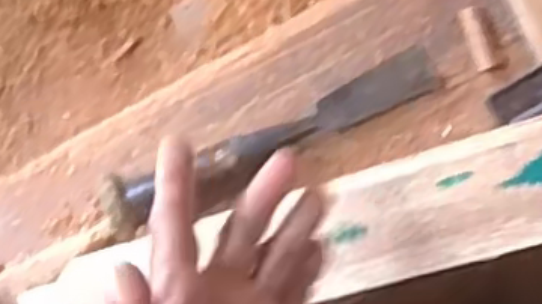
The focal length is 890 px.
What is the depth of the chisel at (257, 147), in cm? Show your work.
Edge pixels: (106, 215), (438, 74)
Actual size ~ 24.8 cm
Apparent size = sqrt((438 - 106)**2 + (215 - 74)**2) = 361 px
Depth = focal length * actual size / apparent size = 890 * 24.8 / 361 = 61.1 cm
